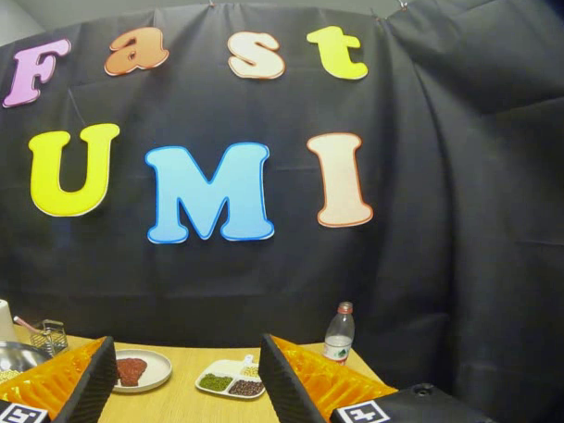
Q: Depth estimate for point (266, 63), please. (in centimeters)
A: around 92.6 centimeters
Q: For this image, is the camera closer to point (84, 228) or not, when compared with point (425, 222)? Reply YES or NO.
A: YES
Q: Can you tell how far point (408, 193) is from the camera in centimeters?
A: around 90.2 centimeters
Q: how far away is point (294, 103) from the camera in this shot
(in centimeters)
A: around 90.9 centimeters
